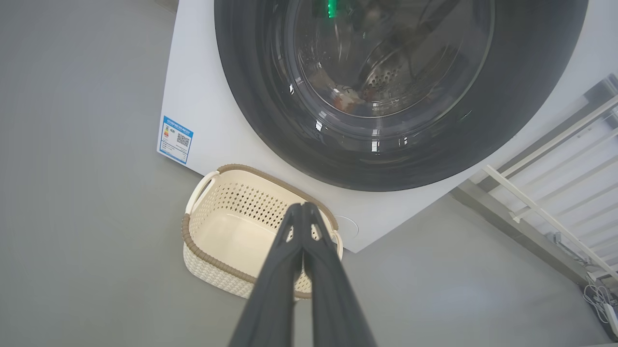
How far away does the spot at pixel x=502, y=104 sit from the point where this was shot? Roughly is fine.
31 centimetres

Between the spot at pixel x=296, y=190 and the white railing at x=531, y=202, which is nearer the lens?
The spot at pixel x=296, y=190

How far does the spot at pixel x=129, y=99 lie from the point of view of this shot? Roughly is fine.
60 centimetres

the spot at pixel x=144, y=94 further than 90 centimetres from cam
Answer yes or no.
No

what is distance of the spot at pixel x=545, y=75 to the camera
Roughly is fine.
28 centimetres

what is distance of the spot at pixel x=143, y=132 to the camera
Roughly is fine.
56 centimetres

Depth of the spot at pixel x=413, y=305 from the viewer? Roughly is fine.
66 centimetres

